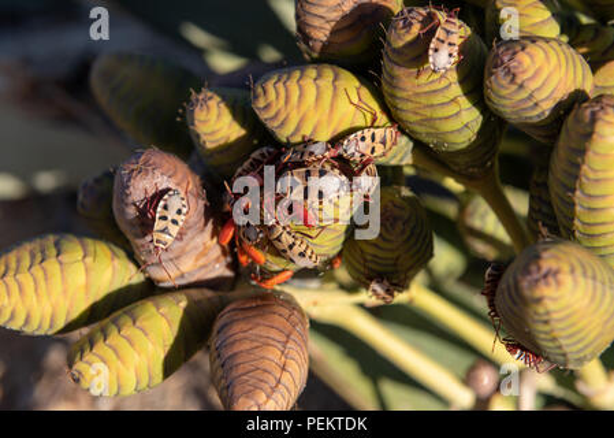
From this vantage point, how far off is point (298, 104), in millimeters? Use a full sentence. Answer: In this image, the depth of point (298, 104) is roughly 278 mm.
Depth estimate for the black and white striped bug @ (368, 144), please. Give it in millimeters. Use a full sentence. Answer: The z-distance from the camera to the black and white striped bug @ (368, 144) is 281 mm.
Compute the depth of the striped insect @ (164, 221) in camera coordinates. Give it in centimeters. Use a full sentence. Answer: Seen from the camera, the striped insect @ (164, 221) lies at a depth of 28.4 cm.
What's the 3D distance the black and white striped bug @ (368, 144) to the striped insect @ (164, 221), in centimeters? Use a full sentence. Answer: A string stretched from the black and white striped bug @ (368, 144) to the striped insect @ (164, 221) would measure 5.9 cm.
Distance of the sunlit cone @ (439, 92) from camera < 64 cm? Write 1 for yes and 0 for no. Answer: 1
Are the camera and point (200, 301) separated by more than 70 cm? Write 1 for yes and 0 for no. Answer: 0
